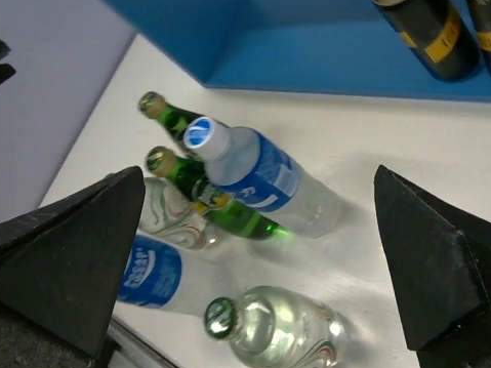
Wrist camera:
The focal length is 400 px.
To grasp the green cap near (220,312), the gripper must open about 0.9 inches.
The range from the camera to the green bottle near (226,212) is 16.7 inches.
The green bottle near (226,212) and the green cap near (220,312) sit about 5.7 inches from each other.
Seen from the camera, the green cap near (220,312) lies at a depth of 11.2 inches.
